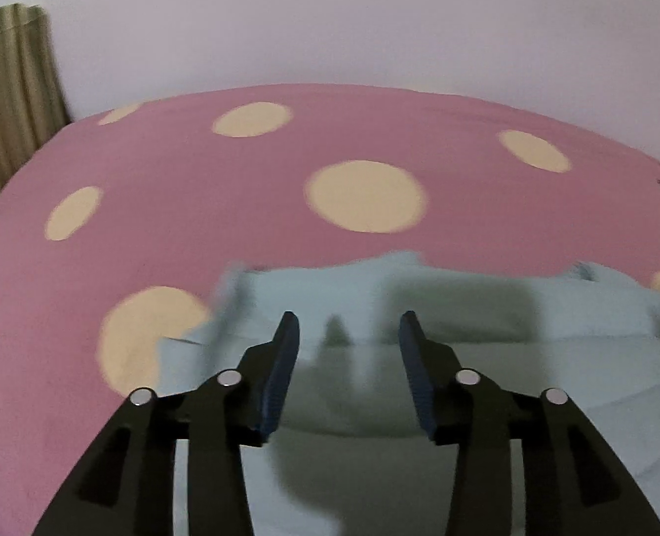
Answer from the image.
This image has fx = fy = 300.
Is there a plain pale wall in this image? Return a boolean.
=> true
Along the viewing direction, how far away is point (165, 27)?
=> about 0.358 m
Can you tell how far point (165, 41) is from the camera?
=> about 0.382 m
